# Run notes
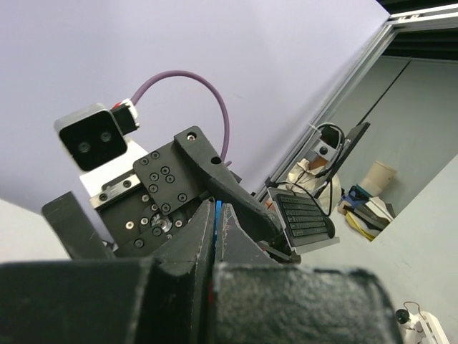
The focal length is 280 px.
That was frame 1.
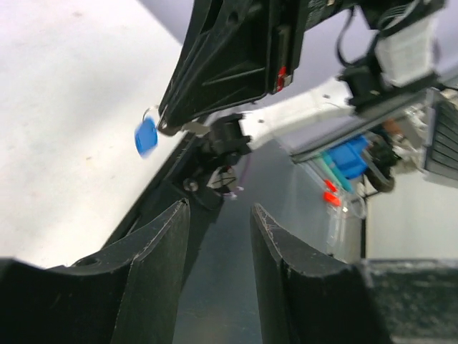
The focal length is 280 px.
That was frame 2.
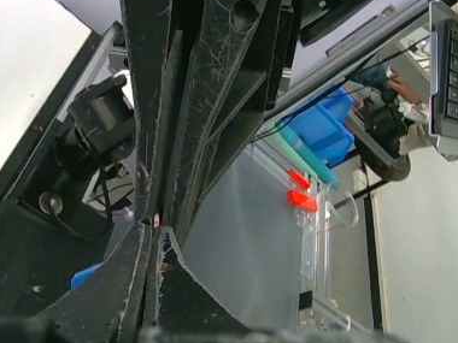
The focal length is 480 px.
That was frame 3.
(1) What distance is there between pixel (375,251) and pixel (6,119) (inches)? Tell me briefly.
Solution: Close to 98.1 inches.
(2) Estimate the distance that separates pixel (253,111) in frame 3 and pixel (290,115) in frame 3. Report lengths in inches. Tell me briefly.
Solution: Around 26.6 inches.
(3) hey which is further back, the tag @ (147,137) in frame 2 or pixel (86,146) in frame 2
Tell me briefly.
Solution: It's pixel (86,146) in frame 2.
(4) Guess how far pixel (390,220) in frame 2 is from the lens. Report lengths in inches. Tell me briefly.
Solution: Somewhere near 101.8 inches.
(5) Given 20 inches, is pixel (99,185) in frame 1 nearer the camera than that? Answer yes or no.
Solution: Yes
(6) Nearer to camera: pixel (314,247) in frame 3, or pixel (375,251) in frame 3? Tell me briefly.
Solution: Should be pixel (314,247) in frame 3.
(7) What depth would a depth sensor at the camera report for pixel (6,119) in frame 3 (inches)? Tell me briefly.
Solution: It's 22.0 inches away.
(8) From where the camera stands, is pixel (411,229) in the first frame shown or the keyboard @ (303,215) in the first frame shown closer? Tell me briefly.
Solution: The keyboard @ (303,215) in the first frame shown is nearer the lens.
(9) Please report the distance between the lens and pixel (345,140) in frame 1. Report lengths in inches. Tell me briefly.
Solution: About 29.3 inches.
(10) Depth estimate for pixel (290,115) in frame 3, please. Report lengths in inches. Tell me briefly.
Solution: Pixel (290,115) in frame 3 sits about 34.0 inches away.
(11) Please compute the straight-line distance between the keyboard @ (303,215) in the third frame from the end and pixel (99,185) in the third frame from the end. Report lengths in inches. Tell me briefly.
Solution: The distance is about 28.4 inches.
